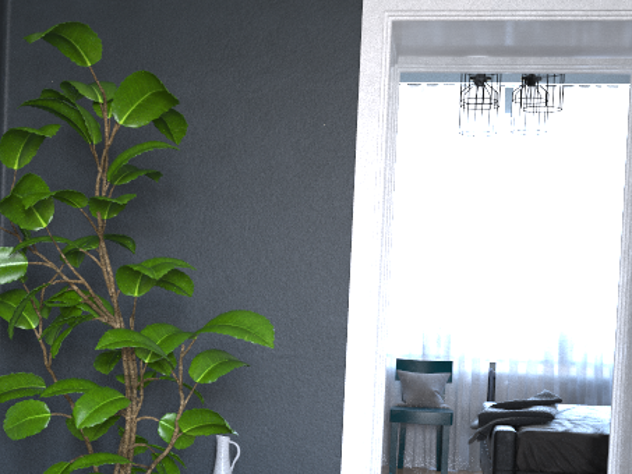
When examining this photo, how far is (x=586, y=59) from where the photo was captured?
17.9ft

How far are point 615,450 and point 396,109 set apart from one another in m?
1.75

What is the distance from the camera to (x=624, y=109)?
8.98m

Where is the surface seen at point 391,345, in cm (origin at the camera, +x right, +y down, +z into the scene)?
(55, 79, 905)

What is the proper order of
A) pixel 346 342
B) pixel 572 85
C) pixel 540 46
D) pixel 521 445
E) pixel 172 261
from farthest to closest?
1. pixel 572 85
2. pixel 521 445
3. pixel 540 46
4. pixel 346 342
5. pixel 172 261

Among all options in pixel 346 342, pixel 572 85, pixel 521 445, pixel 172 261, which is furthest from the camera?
pixel 572 85

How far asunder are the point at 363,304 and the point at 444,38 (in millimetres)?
1257

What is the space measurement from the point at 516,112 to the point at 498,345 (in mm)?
1663

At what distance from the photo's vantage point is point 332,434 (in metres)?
4.54

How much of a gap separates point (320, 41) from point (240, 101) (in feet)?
1.18

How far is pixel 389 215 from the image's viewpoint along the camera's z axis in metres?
5.51

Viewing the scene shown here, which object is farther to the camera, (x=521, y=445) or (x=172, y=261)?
(x=521, y=445)

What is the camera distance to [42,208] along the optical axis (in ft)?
11.4

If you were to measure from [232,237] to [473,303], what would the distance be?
4.63 metres

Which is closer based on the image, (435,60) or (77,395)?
(77,395)

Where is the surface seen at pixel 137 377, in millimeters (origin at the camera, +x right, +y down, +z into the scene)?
(-530, 415, 3631)

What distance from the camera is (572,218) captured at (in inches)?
354

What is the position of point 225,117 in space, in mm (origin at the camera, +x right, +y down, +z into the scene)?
(-339, -440, 4658)

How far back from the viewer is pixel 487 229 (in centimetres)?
903

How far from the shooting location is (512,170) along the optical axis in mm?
9070

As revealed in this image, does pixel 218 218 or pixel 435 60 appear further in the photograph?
pixel 435 60

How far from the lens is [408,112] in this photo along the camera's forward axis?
30.1 ft

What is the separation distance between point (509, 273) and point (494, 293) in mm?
466
